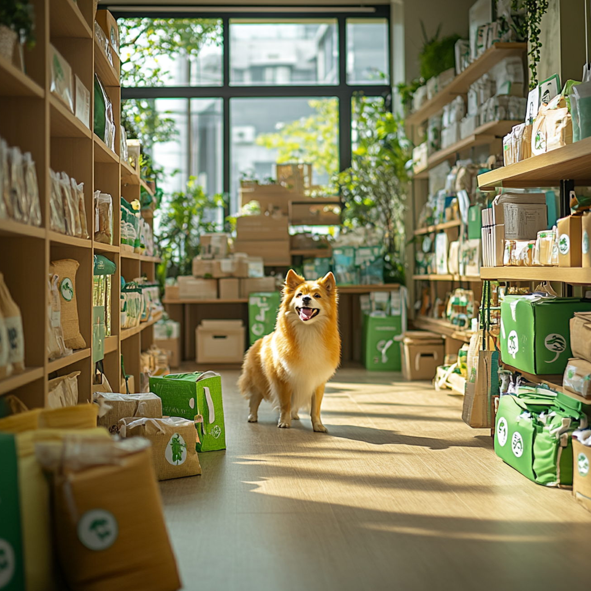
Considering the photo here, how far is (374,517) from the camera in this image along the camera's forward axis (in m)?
2.56

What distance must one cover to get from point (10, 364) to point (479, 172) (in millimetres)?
4078

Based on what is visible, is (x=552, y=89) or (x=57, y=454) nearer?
(x=57, y=454)

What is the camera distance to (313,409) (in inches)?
163

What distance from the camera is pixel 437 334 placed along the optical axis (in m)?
6.45

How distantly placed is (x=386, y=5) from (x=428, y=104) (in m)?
2.22

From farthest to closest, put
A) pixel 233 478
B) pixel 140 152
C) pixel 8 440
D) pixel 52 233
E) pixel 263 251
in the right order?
1. pixel 263 251
2. pixel 140 152
3. pixel 233 478
4. pixel 52 233
5. pixel 8 440

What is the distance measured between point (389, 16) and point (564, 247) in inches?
233

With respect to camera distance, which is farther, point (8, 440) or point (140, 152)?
point (140, 152)

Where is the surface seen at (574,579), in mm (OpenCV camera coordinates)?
(818, 834, 2007)

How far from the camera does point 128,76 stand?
286 inches

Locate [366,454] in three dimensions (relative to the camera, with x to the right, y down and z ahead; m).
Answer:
(0.37, 0.82, 3.54)

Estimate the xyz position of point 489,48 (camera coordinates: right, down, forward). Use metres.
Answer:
(1.45, -1.85, 5.10)

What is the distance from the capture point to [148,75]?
25.9 ft

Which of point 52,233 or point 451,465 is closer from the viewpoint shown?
point 52,233

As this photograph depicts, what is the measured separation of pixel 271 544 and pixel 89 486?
766mm

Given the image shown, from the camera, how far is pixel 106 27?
3620 millimetres

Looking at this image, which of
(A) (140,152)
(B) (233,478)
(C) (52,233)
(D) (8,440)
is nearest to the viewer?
(D) (8,440)

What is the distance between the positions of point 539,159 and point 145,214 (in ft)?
10.5

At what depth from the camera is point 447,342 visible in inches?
241

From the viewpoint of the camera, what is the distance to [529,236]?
3.55m

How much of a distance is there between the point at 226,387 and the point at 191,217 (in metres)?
2.53

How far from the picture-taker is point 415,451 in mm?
3575
